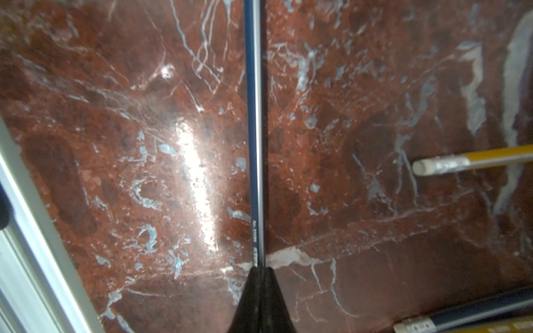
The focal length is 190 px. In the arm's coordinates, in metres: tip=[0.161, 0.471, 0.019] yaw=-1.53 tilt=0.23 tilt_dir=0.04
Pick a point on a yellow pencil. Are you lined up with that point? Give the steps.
Yellow pencil: at (458, 165)
Going straight down, the gripper lands at: (261, 262)
Error right in the image ≈ 0.087 m
Error up in the image ≈ 0.052 m
Image right, in the arm's axes = (cos(yaw), sin(yaw)) = (cos(-1.53), sin(-1.53)) = (0.041, -0.999)
Image up, in the arm's axes = (-sin(yaw), cos(yaw)) = (0.999, 0.041)
Move = error right * image right + error up * image up = 0.087 * (0.041, -0.999) + 0.052 * (0.999, 0.041) = (0.056, -0.085) m
Goal = tip + move = (0.161, 0.471) + (0.056, -0.085) = (0.217, 0.386) m
Distance to move = sqrt(0.056^2 + (-0.085)^2) = 0.102 m
Lined up (within 0.02 m)? 0.102 >= 0.02, so no
